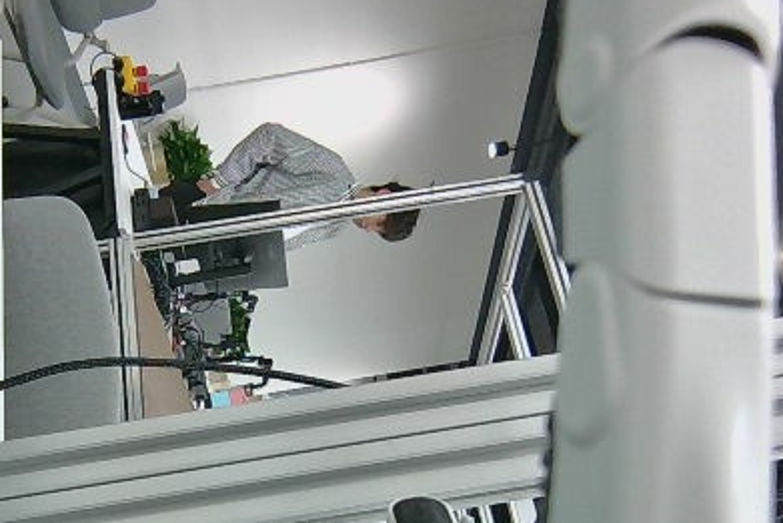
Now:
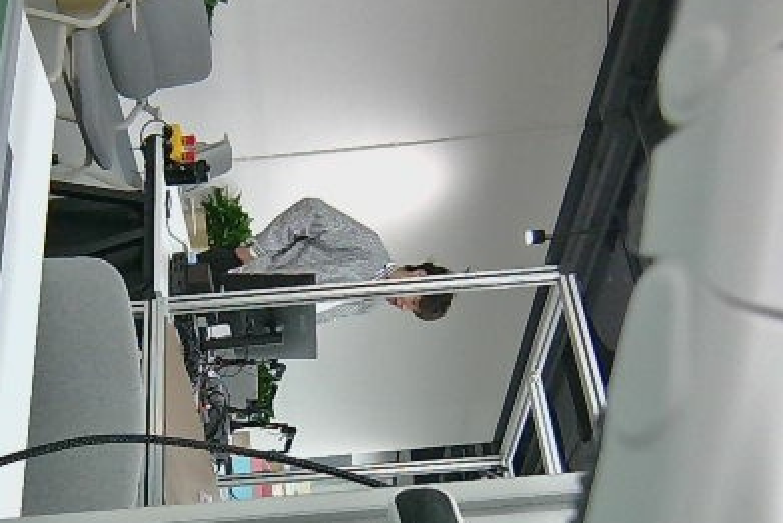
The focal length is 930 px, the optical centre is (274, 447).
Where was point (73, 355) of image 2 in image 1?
[42, 297]
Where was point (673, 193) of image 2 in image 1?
moved
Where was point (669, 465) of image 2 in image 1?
moved
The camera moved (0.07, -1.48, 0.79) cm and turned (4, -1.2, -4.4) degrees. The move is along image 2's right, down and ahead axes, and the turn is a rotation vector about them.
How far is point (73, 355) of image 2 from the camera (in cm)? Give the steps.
In image 1: (42, 297)
Lens distortion: small
Corrected for the turn = (42, 297) rotated by (-4, 1.2, 4.4) degrees = (74, 347)
Disparity in y = 347 - 355 = -8 px, too small to triangulate
Depth ~ 144.7 cm
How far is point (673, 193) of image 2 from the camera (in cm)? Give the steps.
In image 1: it moved, so can't triangulate
Depth ~ 6.7 cm
